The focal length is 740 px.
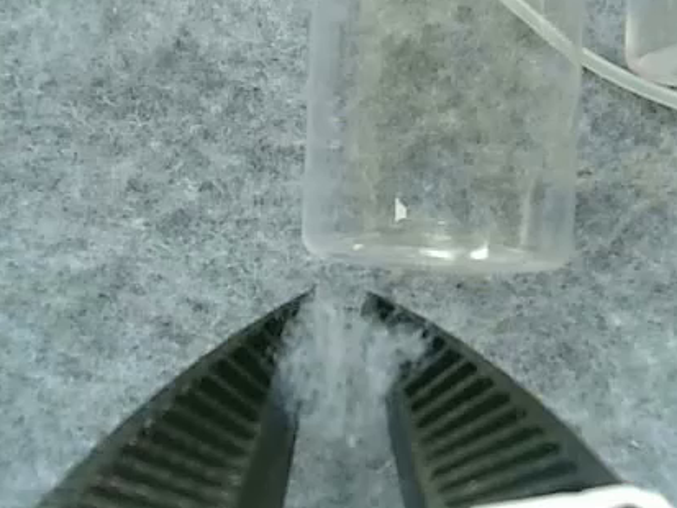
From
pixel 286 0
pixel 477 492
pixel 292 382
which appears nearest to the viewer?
pixel 477 492

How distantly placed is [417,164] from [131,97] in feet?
0.19

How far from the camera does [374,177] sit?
13.8 centimetres

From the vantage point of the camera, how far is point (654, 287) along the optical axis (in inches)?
5.25

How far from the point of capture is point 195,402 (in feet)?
0.35

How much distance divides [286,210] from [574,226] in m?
0.05

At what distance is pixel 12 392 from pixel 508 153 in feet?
0.34

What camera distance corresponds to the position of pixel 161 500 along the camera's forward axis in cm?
8.9

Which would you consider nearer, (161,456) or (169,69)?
(161,456)

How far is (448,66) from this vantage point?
0.451ft

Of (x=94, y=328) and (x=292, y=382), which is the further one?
(x=94, y=328)

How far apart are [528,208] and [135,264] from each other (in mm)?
75

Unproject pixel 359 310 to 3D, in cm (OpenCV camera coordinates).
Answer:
(0.4, 1.0, 12.9)

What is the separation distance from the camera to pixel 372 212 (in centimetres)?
13.8

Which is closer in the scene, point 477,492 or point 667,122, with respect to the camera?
point 477,492

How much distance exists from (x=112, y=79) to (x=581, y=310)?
9.9cm

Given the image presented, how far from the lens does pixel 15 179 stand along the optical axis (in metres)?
0.14

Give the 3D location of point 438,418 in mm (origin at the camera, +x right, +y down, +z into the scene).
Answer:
(14, 23, 104)

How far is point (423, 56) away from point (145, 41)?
2.14 inches

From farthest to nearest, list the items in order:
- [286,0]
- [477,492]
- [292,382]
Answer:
[286,0], [292,382], [477,492]

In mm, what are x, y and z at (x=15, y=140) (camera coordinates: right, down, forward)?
(-63, -22, 145)

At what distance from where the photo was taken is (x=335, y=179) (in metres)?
0.14

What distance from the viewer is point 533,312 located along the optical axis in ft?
0.44
